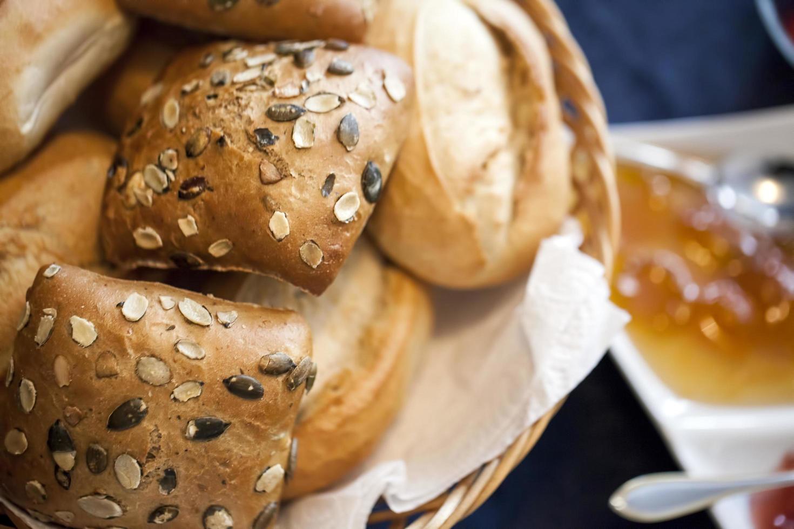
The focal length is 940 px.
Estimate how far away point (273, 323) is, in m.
0.247
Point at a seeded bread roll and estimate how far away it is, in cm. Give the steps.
Location: (258, 161)
Opposite edges: (104, 232), (411, 85)
Size in the image = sqrt((411 - 104)^2 + (232 - 85)^2) = 340 px
Physical size: about 9.3 cm
Depth = focal length * physical size / size in the image = 940 * 9.3 / 340 = 25.7 cm
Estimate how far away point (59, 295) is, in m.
0.238
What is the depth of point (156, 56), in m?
0.302
